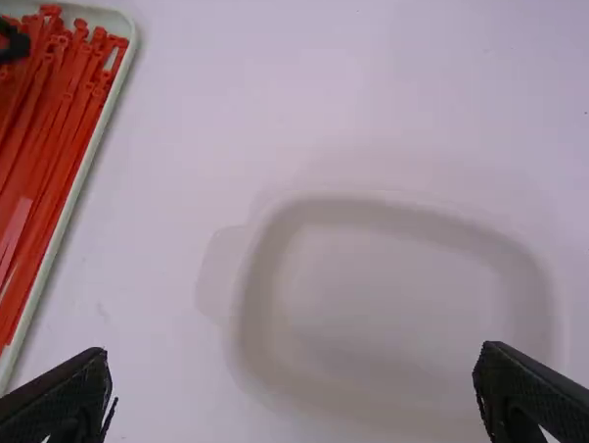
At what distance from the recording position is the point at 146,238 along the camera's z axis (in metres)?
0.294

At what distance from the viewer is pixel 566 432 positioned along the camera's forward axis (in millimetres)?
65

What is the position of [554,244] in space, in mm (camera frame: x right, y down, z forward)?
(180, 16, 264)

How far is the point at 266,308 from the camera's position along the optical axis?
0.888ft

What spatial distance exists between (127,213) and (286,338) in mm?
157

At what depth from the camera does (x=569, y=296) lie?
25.5 centimetres

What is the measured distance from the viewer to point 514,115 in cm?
29.2

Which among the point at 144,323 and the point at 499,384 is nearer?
the point at 499,384

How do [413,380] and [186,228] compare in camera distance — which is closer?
[413,380]

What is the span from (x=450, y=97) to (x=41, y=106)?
338 millimetres

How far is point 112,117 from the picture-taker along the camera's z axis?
325 mm

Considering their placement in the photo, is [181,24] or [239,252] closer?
[239,252]

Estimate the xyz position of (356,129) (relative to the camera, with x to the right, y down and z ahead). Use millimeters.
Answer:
(49, -71, 301)

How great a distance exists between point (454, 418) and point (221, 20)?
14.22 inches

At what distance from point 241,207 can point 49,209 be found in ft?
0.502

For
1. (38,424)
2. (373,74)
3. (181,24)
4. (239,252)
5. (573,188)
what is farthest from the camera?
(181,24)

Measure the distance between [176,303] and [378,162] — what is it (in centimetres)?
18.3

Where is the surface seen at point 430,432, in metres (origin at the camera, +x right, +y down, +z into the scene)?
(0.086, 0.134, 0.240)

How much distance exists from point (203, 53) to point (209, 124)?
0.231 feet

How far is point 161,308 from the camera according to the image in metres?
0.278

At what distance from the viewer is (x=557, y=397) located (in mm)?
67

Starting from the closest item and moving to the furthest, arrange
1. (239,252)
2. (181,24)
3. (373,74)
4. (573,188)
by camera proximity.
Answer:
(239,252)
(573,188)
(373,74)
(181,24)

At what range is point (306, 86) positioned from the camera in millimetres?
316
